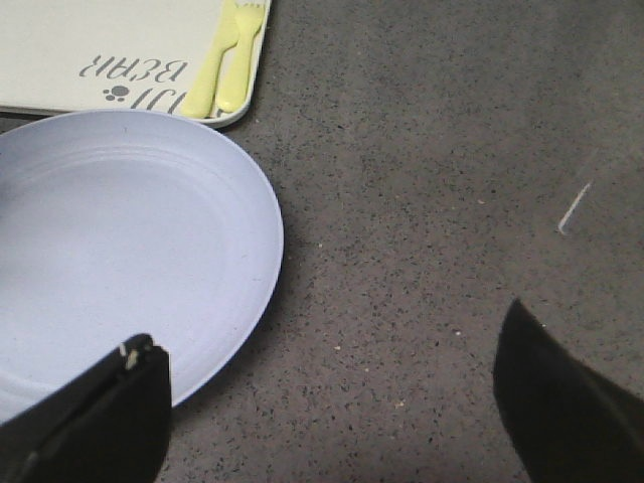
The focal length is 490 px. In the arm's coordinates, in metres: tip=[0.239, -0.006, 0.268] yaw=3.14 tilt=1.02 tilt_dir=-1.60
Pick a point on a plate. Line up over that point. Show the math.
Plate: pixel (142, 220)
Going straight down, the gripper lands: below the picture
Offset right in the picture ~ -0.116 m
Offset up in the picture ~ 0.162 m
Picture right, in the arm's axes = (cos(yaw), sin(yaw)) = (cos(3.14), sin(3.14)) = (-1.000, 0.002)
Picture up, in the arm's axes = (-sin(yaw), cos(yaw)) = (-0.002, -1.000)
Move = offset right * picture right + offset up * picture up = -0.116 * (-1.000, 0.002) + 0.162 * (-0.002, -1.000) = (0.116, -0.162) m
Goal = tip + move = (0.239, -0.006) + (0.116, -0.162) = (0.355, -0.168) m
Length of the move = sqrt(0.116**2 + (-0.162)**2) = 0.199 m
Lined up to begin with (within 0.02 m)? 0.199 >= 0.02, so no
